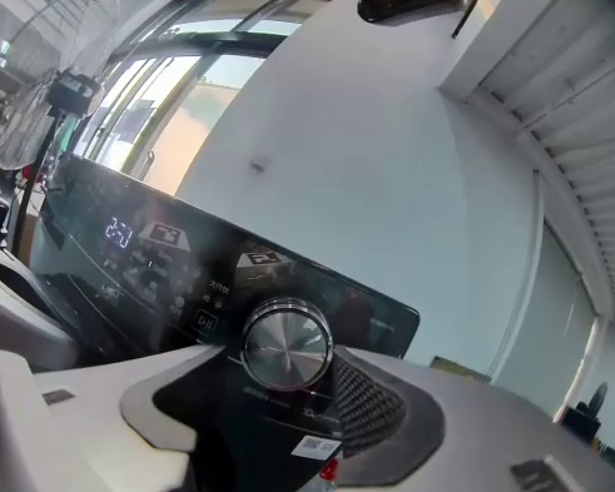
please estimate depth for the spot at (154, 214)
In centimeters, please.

11.2 centimetres

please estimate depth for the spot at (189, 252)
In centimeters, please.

11.2 centimetres

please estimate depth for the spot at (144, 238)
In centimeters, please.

10.8 centimetres

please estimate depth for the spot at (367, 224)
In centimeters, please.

94.0 centimetres

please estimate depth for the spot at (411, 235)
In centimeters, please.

94.8 centimetres

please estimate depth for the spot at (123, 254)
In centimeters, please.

10.4 centimetres

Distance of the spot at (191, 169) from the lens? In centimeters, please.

92.0 centimetres

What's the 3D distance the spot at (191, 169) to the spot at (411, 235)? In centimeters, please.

125.2 centimetres

